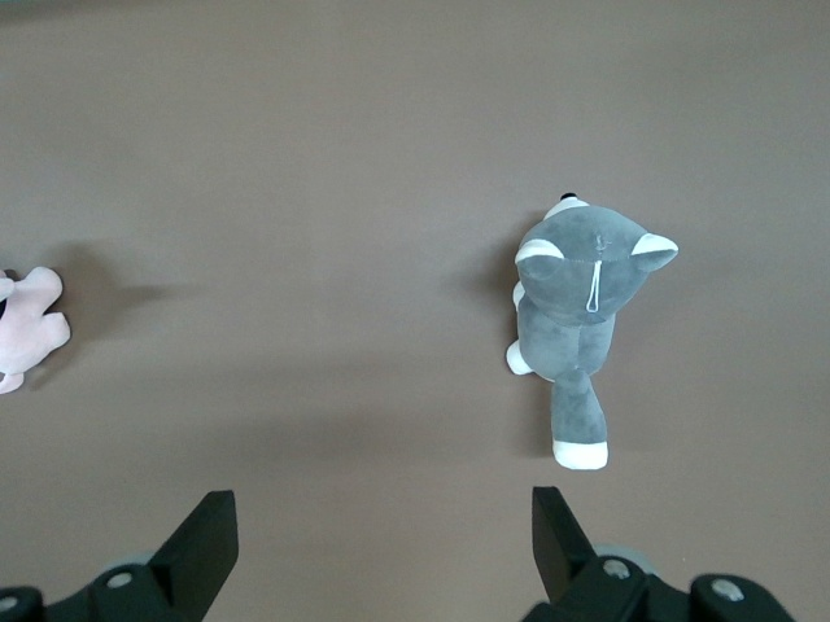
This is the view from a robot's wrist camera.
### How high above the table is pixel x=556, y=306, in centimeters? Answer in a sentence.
Measured up from the table, pixel x=556, y=306 is at 11.8 centimeters.

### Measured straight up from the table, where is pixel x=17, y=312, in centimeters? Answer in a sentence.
Measured up from the table, pixel x=17, y=312 is at 6.1 centimeters.

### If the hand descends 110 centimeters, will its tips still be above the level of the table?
Nope.

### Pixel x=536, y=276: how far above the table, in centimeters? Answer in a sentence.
Relative to the table, the height of pixel x=536, y=276 is 14.3 centimeters.

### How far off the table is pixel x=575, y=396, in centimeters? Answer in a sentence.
Relative to the table, the height of pixel x=575, y=396 is 9.1 centimeters.

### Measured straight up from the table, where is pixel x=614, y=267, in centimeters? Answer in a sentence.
Measured up from the table, pixel x=614, y=267 is at 15.1 centimeters.

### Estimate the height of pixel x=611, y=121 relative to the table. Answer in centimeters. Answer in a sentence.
Measured up from the table, pixel x=611, y=121 is at 0.0 centimeters.

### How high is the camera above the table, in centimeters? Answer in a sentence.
The camera is 58.8 centimeters above the table.

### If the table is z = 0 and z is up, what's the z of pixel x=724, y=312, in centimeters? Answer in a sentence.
Relative to the table, the height of pixel x=724, y=312 is 0.0 centimeters.

